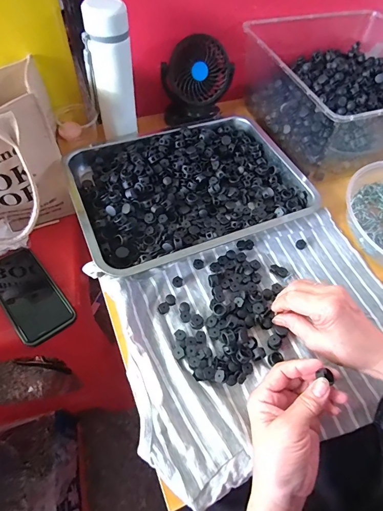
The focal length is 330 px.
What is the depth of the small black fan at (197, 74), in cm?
58.3
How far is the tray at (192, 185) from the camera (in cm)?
51.5
